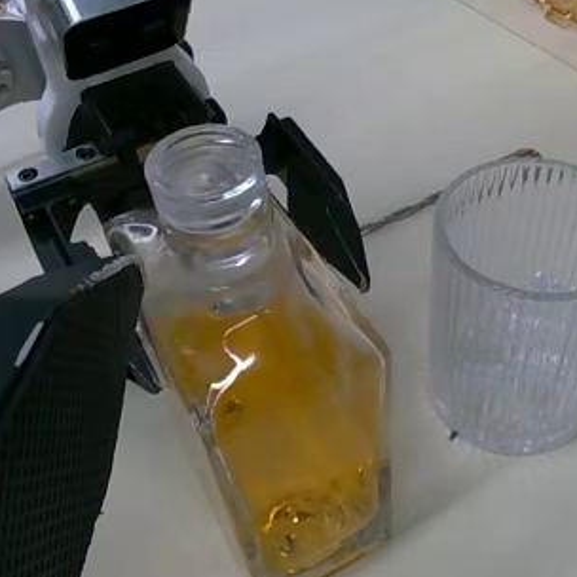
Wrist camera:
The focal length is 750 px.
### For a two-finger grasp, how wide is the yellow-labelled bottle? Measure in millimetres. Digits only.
52

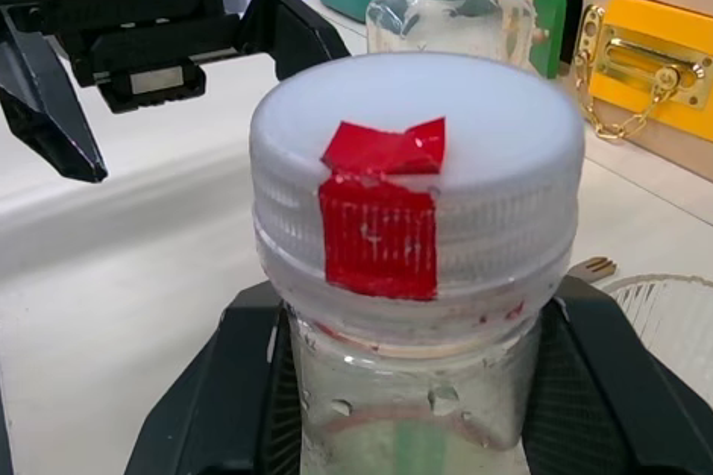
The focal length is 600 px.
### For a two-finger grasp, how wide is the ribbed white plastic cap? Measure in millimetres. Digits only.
34

